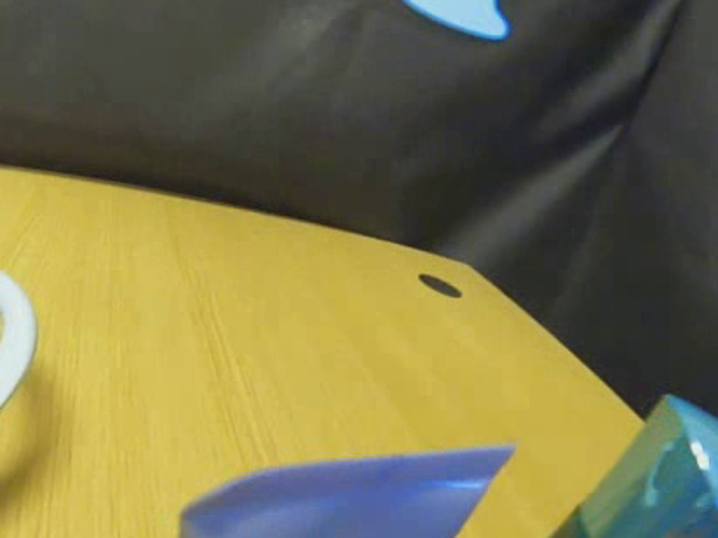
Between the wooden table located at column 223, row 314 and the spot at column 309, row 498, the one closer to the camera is the spot at column 309, row 498.
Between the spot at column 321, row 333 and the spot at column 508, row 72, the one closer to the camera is the spot at column 321, row 333.
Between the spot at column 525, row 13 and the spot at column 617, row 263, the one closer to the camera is the spot at column 525, row 13.
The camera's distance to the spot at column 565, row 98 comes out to 76.2 cm.
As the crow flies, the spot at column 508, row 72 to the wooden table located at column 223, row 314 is 56.8 cm.
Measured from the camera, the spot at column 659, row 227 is 74.5 cm away.
